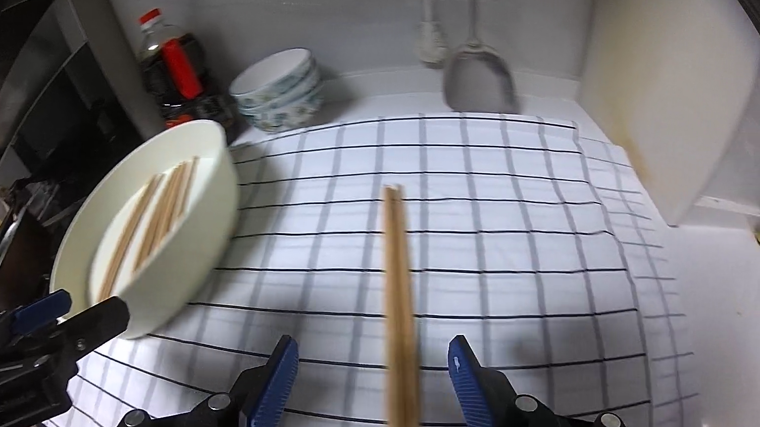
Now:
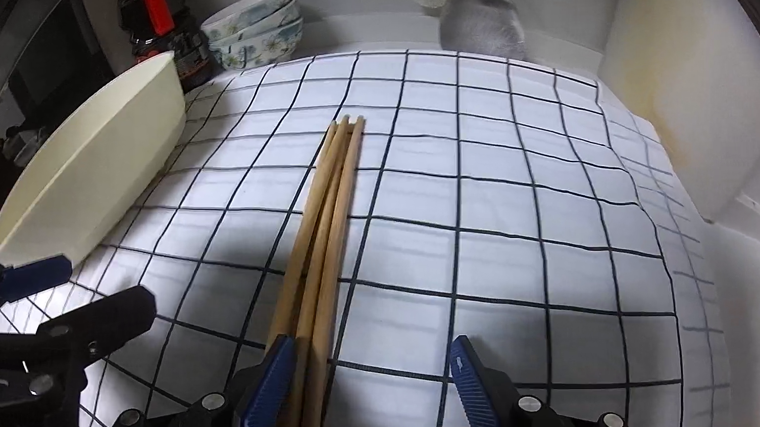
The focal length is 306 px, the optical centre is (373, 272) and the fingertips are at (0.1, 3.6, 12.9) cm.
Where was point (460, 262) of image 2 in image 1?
[486, 295]
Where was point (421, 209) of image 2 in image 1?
[455, 260]
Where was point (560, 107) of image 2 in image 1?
[546, 153]
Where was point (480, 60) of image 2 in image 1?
[480, 119]
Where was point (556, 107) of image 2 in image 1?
[543, 153]
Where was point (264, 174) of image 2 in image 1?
[333, 239]
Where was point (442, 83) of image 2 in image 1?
[454, 145]
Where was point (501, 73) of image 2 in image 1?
[498, 129]
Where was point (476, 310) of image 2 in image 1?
[500, 325]
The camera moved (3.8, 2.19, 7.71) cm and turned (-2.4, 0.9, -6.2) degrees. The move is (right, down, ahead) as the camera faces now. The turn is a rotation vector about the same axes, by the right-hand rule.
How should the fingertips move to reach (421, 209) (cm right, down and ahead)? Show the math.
Match in image 1: (455, 260)
Lens distortion: small
Corrected for the turn = (455, 260) rotated by (2.4, -0.9, 6.2) degrees = (452, 256)
Parallax in y = 256 - 209 = 47 px
Pixels from centre = 256 - 272 = -16 px
Depth = (focal length × move down - pixels from centre × move ahead) / parallax = (306 × 2.19 - (-16) × 7.71) / 47 = (670.14 - (-123.36)) / 47 = 793.5 / 47 = 16.9 cm
Right of the camera = (x - centre x) × depth / focal length = (421 - 373) × 16.9 / 306 = 2.7 cm
Down from the camera = (y - centre y) × depth / focal length = (209 - 272) × 16.9 / 306 = -3.5 cm
From the fingertips = (right, down, depth) - fingertips = (2.7, -3.5, 16.9) - (0.1, 3.6, 12.9) = (2.6, -7.1, 4.0) cm
Is that point where the fingertips would close? no
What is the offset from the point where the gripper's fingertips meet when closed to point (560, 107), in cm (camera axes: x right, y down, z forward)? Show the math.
Match in image 1: (546, 153)
Lens distortion: too large to triangulate
Depth by eye ≈ 20.1 cm
Right of the camera ≈ 16.4 cm
Down from the camera ≈ -14.4 cm
From the fingertips = (right, down, depth) - fingertips = (16.4, -14.4, 20.1) - (0.1, 3.6, 12.9) = (16.3, -18.0, 7.2) cm
Is that point where the fingertips would close? no
